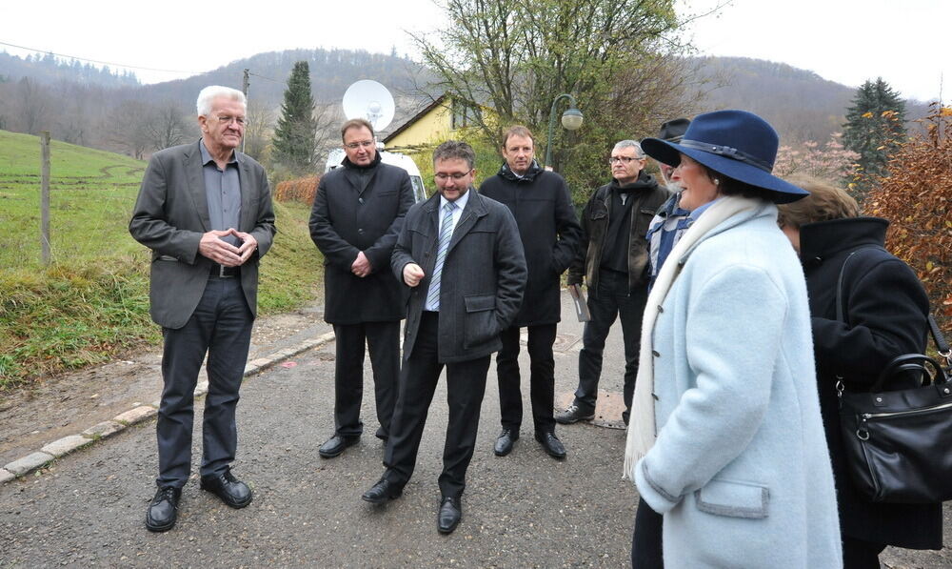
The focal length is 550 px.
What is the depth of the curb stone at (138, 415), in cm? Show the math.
Opposite edges: (118, 422), (156, 408)
Real span ≈ 30.2 cm
Span in the image = √((156 - 118)² + (422 - 408)²) = 40 px
Depth = focal length · real span / span in the image = 550 · 30.2 / 40 = 415.2 cm
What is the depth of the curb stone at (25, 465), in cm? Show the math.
Opposite edges: (10, 472), (49, 454)
Real span ≈ 25.7 cm
Span in the image = √((49 - 10)² + (472 - 454)²) = 43 px
Depth = focal length · real span / span in the image = 550 · 25.7 / 43 = 328.7 cm
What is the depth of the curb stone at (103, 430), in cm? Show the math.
Opposite edges: (84, 436), (120, 423)
Real span ≈ 26.1 cm
Span in the image = √((120 - 84)² + (436 - 423)²) = 38 px
Depth = focal length · real span / span in the image = 550 · 26.1 / 38 = 377.8 cm
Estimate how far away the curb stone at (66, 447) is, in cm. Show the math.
Opposite edges: (40, 450), (92, 438)
Real span ≈ 34.4 cm
Span in the image = √((92 - 40)² + (450 - 438)²) = 53 px
Depth = focal length · real span / span in the image = 550 · 34.4 / 53 = 357.0 cm
